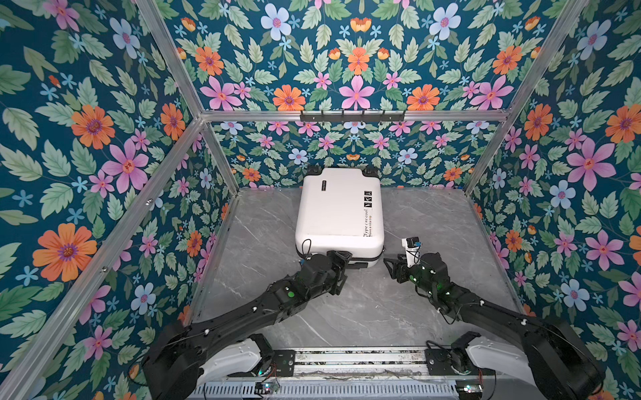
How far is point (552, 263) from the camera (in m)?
0.793
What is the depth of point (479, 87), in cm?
87.8
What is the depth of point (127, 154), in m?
0.650
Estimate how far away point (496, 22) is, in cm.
73.1
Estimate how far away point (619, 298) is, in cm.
60.1
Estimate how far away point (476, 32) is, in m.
0.745
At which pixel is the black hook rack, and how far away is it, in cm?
(322, 117), 93.3 cm
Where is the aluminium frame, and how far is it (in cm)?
(109, 244), 57.4 cm
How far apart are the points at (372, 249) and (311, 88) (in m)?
0.608
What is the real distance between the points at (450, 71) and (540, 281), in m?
0.782
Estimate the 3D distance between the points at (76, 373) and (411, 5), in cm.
122.3
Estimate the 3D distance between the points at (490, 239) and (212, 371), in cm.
112.1
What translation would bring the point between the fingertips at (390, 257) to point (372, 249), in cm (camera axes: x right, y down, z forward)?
-6.9, -3.3, -4.0
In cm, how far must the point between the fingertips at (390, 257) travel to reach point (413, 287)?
15.8
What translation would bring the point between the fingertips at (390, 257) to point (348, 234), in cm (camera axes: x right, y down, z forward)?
-15.0, -8.7, -5.6
